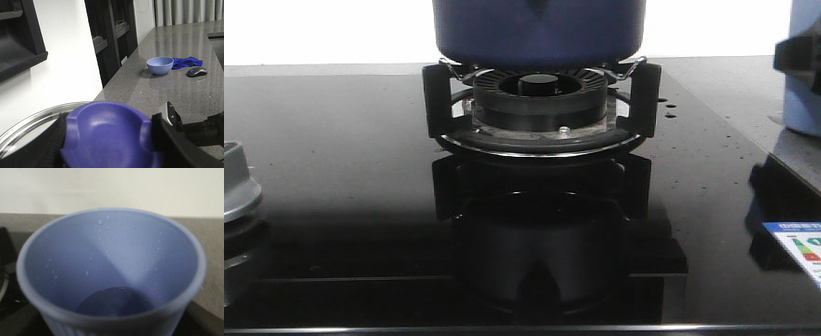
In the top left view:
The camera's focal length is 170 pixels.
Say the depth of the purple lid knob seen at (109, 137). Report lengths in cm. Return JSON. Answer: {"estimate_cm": 10.9}
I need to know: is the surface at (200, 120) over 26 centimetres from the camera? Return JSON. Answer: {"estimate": true}
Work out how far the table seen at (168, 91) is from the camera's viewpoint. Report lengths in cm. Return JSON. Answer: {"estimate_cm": 82.5}
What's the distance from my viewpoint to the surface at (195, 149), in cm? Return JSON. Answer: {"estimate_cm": 7.5}
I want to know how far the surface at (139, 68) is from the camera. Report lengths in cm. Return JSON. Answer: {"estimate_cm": 115.2}
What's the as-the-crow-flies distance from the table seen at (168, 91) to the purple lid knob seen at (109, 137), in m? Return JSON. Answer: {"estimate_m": 0.766}
